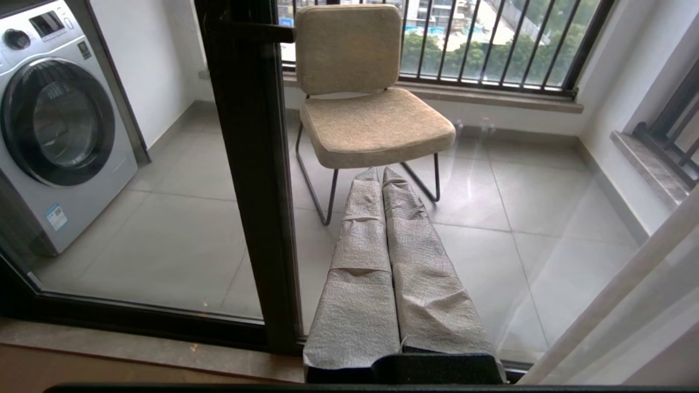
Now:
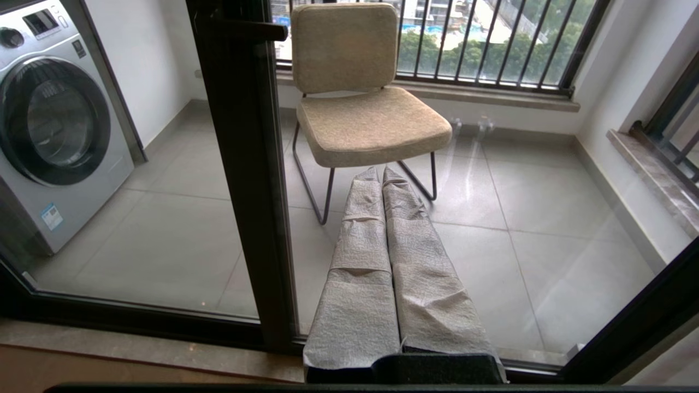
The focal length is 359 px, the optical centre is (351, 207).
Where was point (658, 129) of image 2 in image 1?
[662, 130]
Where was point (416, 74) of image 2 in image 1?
[419, 75]
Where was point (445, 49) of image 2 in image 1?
[448, 50]
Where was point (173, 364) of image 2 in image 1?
[177, 364]
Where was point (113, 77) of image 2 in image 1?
[118, 78]
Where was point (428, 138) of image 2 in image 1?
[432, 139]
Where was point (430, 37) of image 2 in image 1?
[432, 39]
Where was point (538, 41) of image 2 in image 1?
[541, 43]
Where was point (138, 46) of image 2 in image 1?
[142, 48]
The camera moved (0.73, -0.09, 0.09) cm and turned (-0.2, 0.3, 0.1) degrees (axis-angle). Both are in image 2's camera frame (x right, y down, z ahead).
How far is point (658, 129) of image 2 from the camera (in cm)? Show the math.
Same point in image 1: (662, 130)
Lens distortion: small
Without the rotation = (662, 130) rotated by (0.2, -0.3, -0.1) degrees = (659, 128)
Parallax in x = 659 - 658 = 1 px, too small to triangulate
Depth ≈ 168.0 cm
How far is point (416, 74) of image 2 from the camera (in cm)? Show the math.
Same point in image 1: (419, 75)
Lens distortion: small
Without the rotation = (419, 75) rotated by (0.2, -0.3, -0.1) degrees = (417, 74)
Parallax in x = 417 - 416 = 1 px, too small to triangulate
Depth ≈ 214.5 cm
